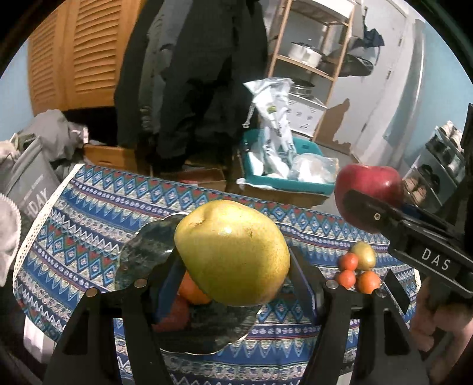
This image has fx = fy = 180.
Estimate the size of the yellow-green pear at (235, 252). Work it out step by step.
Real size ≈ 5.3 cm
Endpoints: (191, 276), (279, 229)
Size in pixels = √((279 - 191)² + (276 - 229)²) = 100 px
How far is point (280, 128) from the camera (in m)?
0.620
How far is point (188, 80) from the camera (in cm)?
38.8
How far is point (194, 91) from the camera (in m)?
0.426
